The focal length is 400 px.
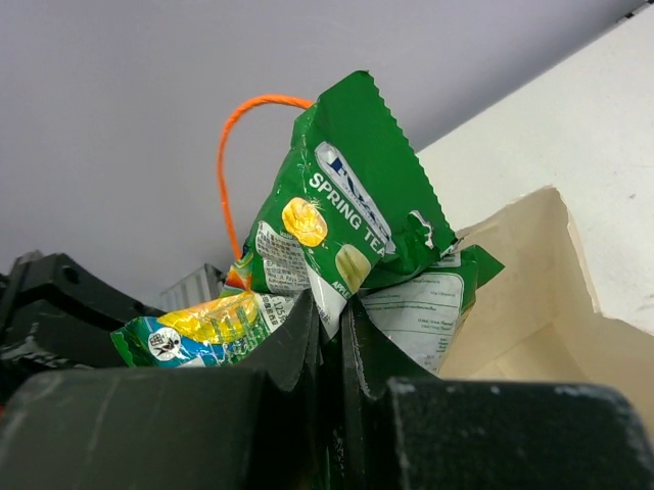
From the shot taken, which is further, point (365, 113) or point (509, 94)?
point (509, 94)

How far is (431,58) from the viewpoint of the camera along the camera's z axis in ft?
1.59

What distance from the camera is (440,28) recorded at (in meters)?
0.46

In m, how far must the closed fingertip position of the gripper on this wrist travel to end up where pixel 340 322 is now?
0.03

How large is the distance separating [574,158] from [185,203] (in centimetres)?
47.2

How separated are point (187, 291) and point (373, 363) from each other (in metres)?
0.59

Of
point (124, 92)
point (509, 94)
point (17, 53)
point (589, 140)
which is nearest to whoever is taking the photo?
point (17, 53)

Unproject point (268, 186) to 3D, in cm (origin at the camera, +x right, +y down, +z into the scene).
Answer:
(-9.1, -8.8, 54.7)

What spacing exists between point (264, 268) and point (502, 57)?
51.8cm

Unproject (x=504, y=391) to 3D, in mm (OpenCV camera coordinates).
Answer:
(14, 12, 33)

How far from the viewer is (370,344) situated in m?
0.09

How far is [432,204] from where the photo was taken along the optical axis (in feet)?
0.46

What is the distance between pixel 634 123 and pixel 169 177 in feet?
1.74

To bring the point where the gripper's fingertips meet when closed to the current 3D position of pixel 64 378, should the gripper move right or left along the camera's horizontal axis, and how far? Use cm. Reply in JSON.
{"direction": "left", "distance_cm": 2.1}

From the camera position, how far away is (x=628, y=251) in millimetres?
383

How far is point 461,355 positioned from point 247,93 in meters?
0.35

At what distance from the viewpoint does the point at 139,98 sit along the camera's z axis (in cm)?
40.1

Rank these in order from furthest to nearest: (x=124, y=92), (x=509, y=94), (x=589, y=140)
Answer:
(x=509, y=94) → (x=589, y=140) → (x=124, y=92)

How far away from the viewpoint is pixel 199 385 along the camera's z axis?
3.3 cm

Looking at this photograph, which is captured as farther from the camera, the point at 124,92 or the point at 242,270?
the point at 124,92

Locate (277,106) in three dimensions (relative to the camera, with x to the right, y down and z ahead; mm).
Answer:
(-67, -167, 462)

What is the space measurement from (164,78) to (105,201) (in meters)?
0.17

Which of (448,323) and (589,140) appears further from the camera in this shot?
(589,140)

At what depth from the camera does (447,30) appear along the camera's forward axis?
46.2 centimetres

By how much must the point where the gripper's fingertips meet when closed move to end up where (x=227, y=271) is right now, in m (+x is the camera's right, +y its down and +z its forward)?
(-0.174, 0.014, 0.506)

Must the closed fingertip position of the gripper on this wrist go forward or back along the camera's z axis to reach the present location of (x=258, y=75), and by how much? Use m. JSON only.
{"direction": "forward", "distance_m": 0.276}

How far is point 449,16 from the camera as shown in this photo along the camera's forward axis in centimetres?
45.1
